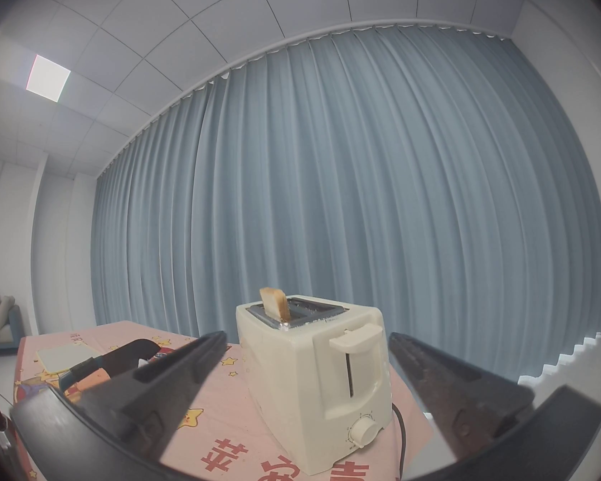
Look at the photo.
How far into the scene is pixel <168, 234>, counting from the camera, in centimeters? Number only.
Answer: 135.6
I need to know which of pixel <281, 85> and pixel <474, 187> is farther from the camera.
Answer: pixel <281, 85>
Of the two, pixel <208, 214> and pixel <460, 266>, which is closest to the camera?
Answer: pixel <460, 266>
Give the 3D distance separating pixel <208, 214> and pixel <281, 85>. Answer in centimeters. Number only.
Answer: 110.9
